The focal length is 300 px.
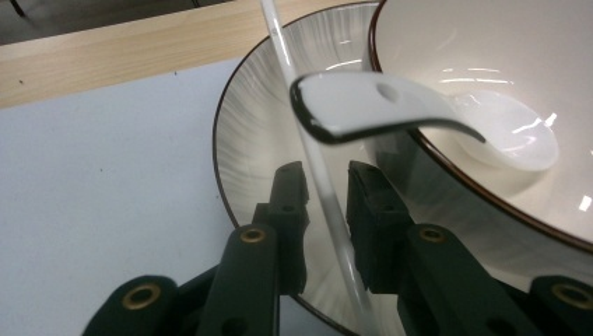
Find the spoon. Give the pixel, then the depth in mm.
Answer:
[378, 114], 60 mm

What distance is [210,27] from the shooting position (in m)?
0.247

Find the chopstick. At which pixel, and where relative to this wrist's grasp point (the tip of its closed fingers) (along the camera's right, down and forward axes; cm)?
[329,210], offset (0.1, 0.6, -1.8)

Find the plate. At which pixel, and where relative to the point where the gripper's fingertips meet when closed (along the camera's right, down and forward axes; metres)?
(258, 118), offset (-0.029, -0.032, 0.035)

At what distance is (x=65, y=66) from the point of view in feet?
0.728

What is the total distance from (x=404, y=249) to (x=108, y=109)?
0.568ft

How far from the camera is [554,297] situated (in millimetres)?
53

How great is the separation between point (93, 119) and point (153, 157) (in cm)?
4.6

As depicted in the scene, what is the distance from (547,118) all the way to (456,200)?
0.095 metres

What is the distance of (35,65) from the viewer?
0.222 m

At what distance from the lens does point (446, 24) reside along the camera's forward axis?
0.120 metres

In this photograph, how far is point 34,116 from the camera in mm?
167

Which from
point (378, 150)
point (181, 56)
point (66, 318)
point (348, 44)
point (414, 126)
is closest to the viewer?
point (414, 126)

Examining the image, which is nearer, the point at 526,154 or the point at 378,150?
the point at 378,150

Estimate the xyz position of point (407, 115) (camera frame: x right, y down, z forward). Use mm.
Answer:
(23, -11, 63)

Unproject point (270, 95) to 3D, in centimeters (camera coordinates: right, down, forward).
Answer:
(-1.4, -3.7, 15.7)

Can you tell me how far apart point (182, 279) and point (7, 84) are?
20.6cm

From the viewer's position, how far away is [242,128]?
0.459 ft

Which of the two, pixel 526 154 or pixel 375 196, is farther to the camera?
pixel 526 154

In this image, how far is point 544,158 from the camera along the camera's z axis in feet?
0.408
